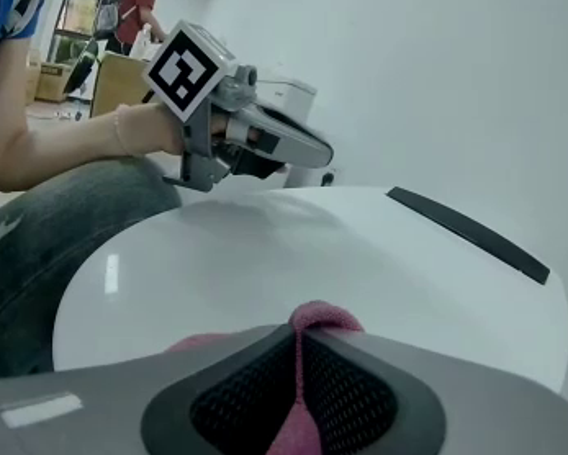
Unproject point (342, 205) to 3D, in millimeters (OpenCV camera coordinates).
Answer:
(83, -31, 341)

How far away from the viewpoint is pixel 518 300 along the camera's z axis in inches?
7.85

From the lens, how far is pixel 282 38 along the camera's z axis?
1196 mm

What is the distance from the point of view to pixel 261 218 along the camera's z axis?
260mm

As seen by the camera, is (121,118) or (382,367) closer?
(382,367)

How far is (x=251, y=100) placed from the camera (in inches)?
10.20

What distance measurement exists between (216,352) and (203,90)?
215 millimetres

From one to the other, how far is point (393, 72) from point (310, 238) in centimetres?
73.9

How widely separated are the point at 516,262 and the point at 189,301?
401 mm

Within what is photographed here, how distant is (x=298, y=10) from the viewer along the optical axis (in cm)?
108.7

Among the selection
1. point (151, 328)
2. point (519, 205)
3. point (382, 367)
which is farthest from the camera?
point (519, 205)

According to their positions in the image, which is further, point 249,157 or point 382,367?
point 249,157

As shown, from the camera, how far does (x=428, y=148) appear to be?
0.597 m

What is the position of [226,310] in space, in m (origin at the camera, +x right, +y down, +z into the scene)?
(-0.036, 0.052, 0.153)

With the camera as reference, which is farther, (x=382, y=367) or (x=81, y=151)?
(x=81, y=151)

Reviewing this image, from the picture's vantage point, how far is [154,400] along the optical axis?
0.053 metres

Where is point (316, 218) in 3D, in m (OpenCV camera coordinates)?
(0.038, -0.010, 0.285)

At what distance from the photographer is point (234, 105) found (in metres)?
0.234

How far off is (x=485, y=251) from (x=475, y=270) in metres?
0.083

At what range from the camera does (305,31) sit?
3.395 feet

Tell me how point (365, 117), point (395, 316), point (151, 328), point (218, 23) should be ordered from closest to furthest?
point (151, 328) → point (395, 316) → point (365, 117) → point (218, 23)

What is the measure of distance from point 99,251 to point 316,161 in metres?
0.227

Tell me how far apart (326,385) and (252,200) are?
0.763 feet
